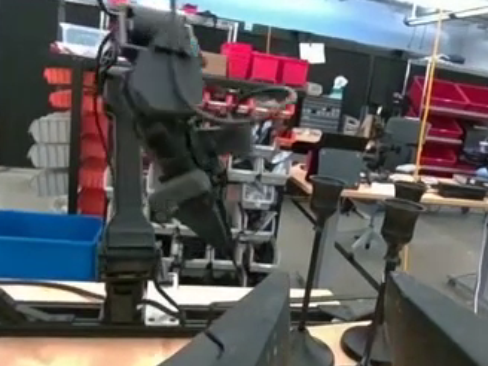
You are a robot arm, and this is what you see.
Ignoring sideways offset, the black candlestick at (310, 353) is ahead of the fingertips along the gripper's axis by 26.0 centimeters.
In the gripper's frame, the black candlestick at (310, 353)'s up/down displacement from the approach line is 21.6 centimeters down.
